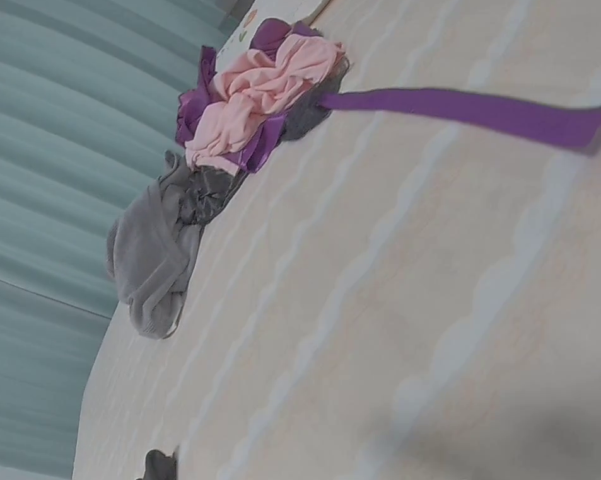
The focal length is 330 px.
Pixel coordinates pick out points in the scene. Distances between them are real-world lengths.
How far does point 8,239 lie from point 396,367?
6.152 feet

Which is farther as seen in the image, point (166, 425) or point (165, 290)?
point (165, 290)

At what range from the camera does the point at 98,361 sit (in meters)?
1.230

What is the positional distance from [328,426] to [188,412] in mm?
189

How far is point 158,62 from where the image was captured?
4.503 feet

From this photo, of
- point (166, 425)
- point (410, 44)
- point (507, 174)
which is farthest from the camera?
point (166, 425)

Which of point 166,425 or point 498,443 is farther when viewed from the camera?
point 166,425

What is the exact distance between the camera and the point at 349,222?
209mm

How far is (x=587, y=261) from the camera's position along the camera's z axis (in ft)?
0.297

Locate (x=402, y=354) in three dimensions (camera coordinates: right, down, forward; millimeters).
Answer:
(44, 48, 131)

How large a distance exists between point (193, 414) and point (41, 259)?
1.651 metres

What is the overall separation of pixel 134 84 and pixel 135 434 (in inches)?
58.08

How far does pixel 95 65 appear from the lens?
1.260m

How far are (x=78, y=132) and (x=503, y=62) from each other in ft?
5.376

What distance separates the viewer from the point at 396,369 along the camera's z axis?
0.129 m

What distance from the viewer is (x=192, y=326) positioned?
35.9 cm

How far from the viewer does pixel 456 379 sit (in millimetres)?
106

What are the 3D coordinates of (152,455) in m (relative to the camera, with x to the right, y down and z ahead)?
(-0.140, 0.192, 0.240)

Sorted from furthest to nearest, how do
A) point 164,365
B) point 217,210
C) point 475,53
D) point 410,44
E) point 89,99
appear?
1. point 89,99
2. point 217,210
3. point 164,365
4. point 410,44
5. point 475,53

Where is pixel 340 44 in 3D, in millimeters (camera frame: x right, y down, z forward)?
(49, -249, 400)

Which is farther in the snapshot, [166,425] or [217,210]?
[217,210]

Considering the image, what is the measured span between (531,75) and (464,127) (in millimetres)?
46

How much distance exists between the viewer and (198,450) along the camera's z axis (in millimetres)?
224
